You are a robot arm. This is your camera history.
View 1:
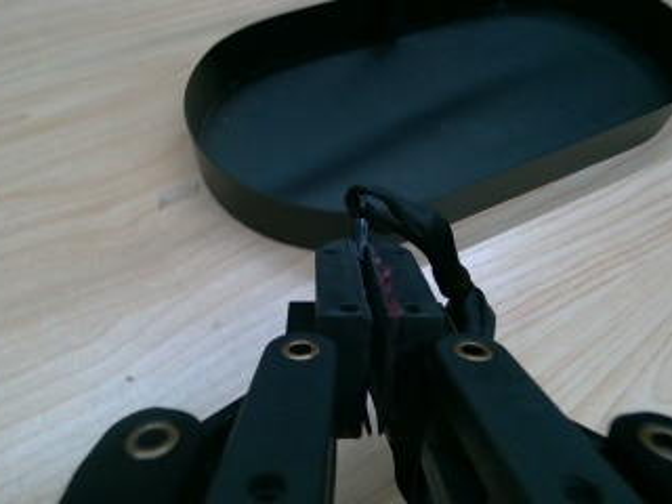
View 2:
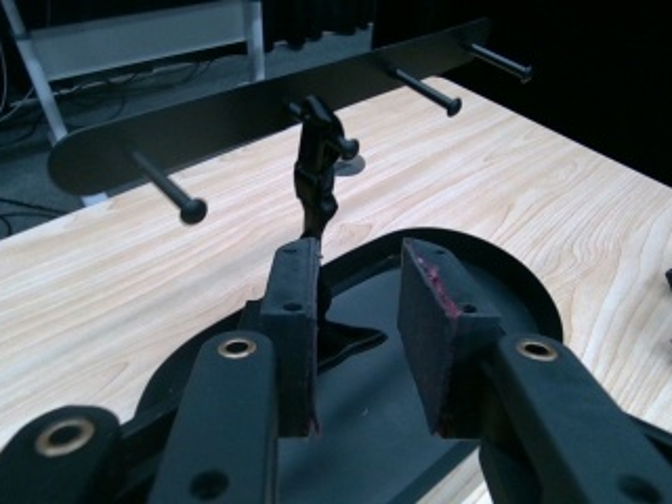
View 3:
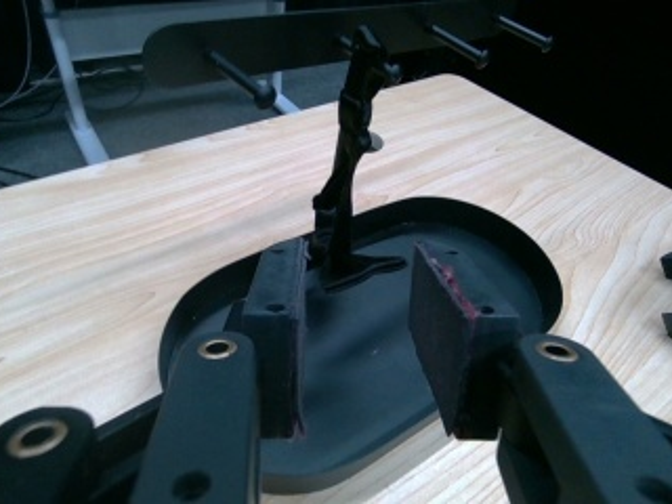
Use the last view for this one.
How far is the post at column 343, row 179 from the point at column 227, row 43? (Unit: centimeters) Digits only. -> 10.8
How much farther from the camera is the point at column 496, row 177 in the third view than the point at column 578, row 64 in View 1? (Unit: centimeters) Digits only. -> 19.1
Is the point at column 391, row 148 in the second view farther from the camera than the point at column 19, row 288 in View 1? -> yes
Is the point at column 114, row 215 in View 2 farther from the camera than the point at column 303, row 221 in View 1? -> yes
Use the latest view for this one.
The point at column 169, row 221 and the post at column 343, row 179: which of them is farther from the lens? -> point at column 169, row 221
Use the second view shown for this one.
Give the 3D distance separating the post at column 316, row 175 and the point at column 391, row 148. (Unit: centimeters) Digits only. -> 33.8
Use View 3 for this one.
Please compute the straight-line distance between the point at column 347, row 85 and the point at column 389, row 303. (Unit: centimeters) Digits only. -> 17.8
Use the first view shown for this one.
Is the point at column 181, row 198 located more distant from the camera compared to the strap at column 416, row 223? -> yes
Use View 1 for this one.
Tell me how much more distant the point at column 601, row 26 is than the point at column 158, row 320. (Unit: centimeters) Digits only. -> 13.2
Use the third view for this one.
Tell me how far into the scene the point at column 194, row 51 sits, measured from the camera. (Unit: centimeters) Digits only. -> 17.1
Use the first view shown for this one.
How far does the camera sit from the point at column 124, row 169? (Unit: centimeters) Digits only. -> 22.9
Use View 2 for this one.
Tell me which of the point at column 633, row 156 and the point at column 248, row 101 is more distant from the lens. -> point at column 633, row 156
